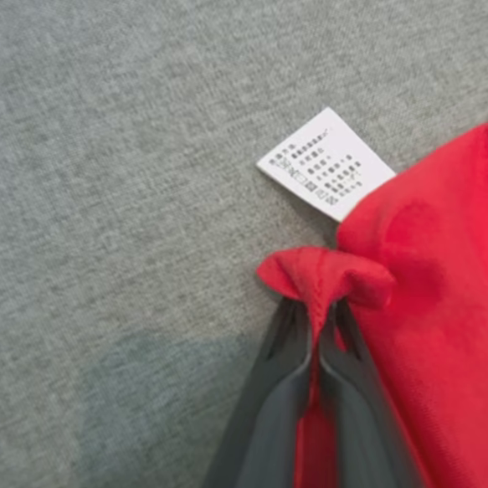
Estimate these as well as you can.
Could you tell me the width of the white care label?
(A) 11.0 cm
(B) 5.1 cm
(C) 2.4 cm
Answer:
(C)
